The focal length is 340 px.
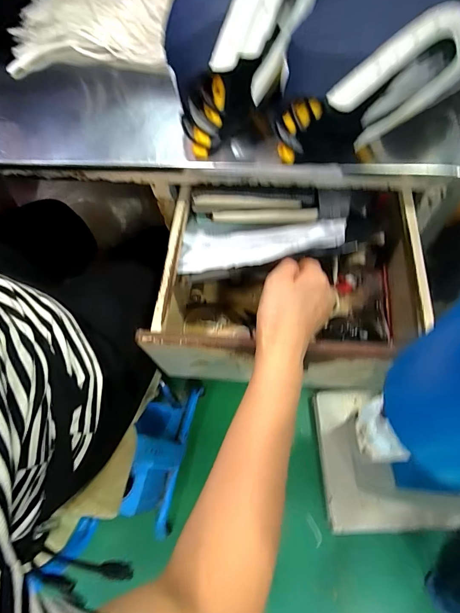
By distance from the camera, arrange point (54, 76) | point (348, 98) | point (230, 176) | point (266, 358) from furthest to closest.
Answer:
point (54, 76) > point (230, 176) > point (348, 98) > point (266, 358)

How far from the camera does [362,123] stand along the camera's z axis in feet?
1.179

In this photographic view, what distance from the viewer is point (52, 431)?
0.335 m

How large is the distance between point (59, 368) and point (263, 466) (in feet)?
0.769

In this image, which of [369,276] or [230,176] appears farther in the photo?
[369,276]

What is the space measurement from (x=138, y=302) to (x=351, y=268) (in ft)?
1.015

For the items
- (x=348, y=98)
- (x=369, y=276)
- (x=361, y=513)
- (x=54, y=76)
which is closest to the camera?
(x=348, y=98)

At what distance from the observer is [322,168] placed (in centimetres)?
39.1

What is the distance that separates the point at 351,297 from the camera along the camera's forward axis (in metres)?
0.499

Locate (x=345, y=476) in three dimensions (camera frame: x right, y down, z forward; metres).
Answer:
(0.313, 0.460, 0.900)

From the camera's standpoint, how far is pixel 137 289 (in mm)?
485

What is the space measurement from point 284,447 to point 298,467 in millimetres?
763

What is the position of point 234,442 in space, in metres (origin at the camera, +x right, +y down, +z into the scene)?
(0.004, 0.113, 0.280)

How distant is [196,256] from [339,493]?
78.8 centimetres

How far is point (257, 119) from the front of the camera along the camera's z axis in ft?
1.426

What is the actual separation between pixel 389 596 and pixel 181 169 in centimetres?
113.9

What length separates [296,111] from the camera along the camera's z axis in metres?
0.354

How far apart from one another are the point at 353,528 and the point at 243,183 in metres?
0.886

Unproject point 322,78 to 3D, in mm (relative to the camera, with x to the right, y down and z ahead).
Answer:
(88, -216, 321)

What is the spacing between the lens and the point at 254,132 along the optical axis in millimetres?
436

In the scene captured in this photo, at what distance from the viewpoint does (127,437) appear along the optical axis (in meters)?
0.504

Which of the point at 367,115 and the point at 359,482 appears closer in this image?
the point at 367,115

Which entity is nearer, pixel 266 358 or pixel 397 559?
pixel 266 358
